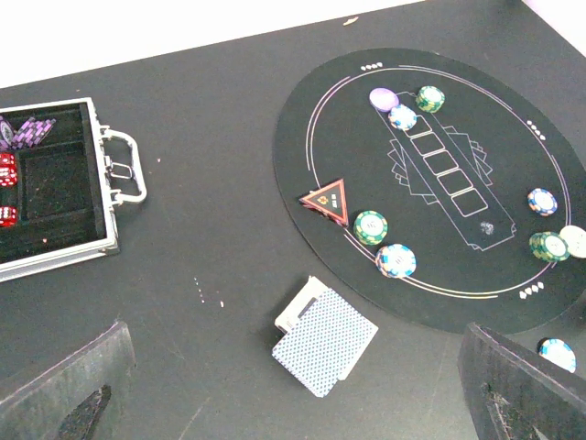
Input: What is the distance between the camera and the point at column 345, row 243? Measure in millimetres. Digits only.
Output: 441
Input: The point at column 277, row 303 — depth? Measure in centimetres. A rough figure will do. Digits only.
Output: 40
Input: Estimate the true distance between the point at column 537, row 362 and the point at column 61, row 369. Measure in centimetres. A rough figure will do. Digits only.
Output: 10
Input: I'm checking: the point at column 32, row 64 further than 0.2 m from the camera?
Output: Yes.
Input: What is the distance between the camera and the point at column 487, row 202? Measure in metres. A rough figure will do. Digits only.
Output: 0.50
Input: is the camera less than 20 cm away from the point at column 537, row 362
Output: Yes.
